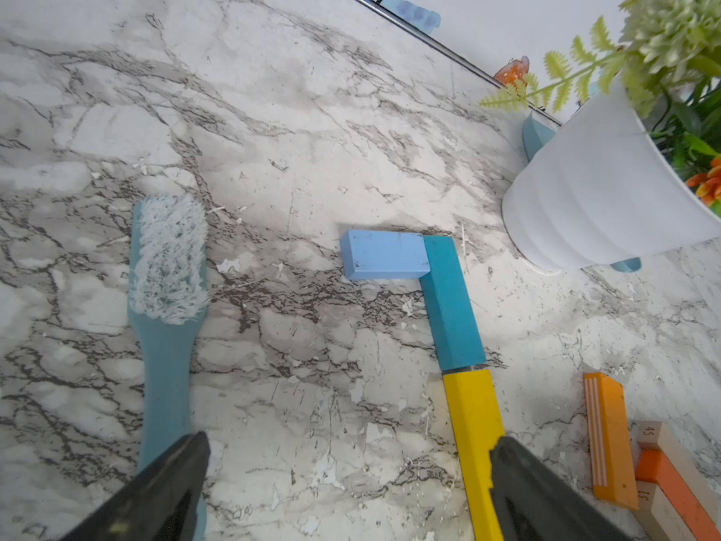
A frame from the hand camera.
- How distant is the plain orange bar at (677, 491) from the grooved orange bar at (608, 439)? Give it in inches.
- 3.3 in
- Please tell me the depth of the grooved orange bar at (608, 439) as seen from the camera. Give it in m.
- 0.238 m
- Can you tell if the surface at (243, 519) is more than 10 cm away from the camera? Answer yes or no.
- yes
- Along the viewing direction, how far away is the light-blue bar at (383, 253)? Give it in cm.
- 20.6 cm
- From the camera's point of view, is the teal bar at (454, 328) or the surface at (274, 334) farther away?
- the teal bar at (454, 328)
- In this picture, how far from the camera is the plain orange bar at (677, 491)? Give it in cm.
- 25.5 cm
